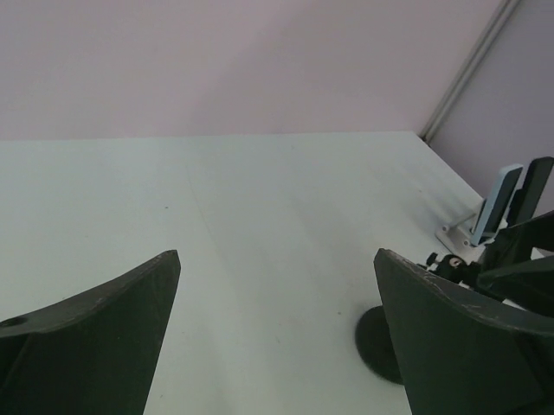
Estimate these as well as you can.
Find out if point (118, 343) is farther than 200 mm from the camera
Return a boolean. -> False
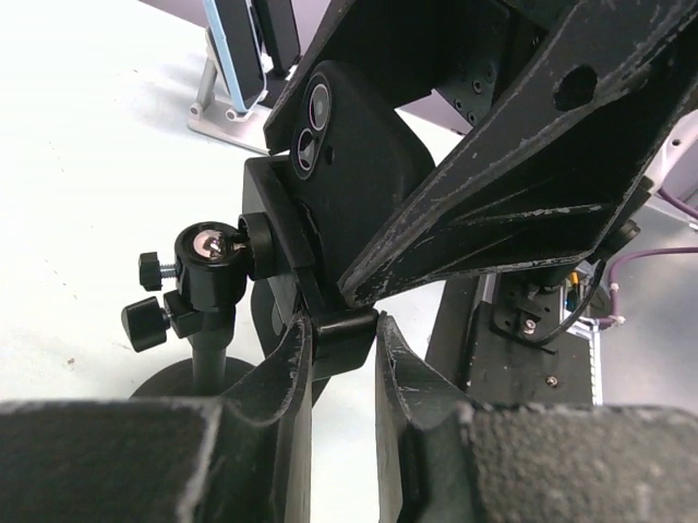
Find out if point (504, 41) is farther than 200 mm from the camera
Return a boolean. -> False
